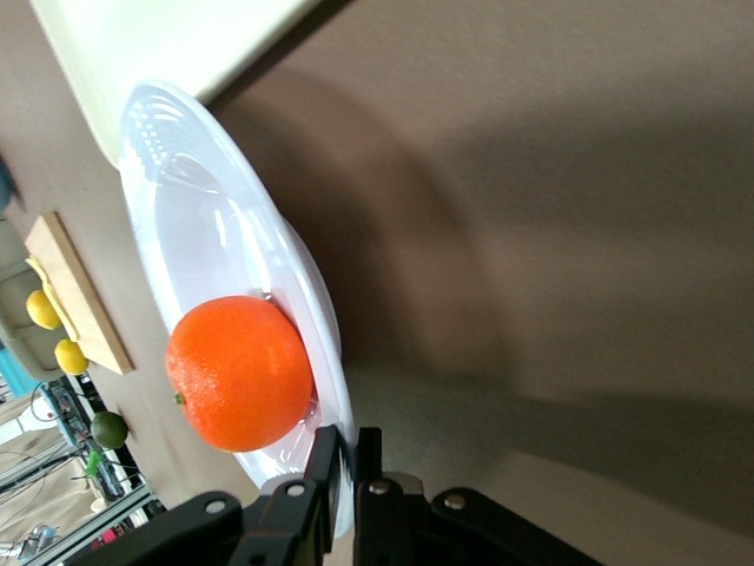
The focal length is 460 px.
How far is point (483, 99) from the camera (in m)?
0.121
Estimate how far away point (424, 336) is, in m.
0.174
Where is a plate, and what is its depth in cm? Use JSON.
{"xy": [213, 235], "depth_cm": 22.9}
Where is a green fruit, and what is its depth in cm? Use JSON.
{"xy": [108, 425], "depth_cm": 96.4}
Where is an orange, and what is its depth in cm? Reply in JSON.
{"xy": [237, 362], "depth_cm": 17.5}
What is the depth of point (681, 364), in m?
0.112
